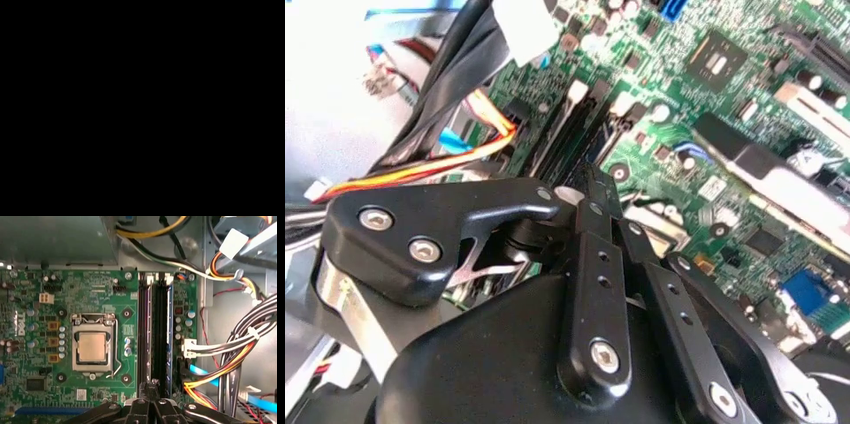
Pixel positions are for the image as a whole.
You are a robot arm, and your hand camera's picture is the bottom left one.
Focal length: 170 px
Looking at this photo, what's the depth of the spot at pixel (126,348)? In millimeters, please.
About 195 millimeters.
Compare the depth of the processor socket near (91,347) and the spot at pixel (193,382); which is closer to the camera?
The spot at pixel (193,382).
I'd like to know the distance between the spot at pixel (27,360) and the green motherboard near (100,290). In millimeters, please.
I get 118 millimeters.
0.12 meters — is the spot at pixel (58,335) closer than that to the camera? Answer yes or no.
no
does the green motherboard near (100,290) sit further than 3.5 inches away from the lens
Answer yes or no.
yes
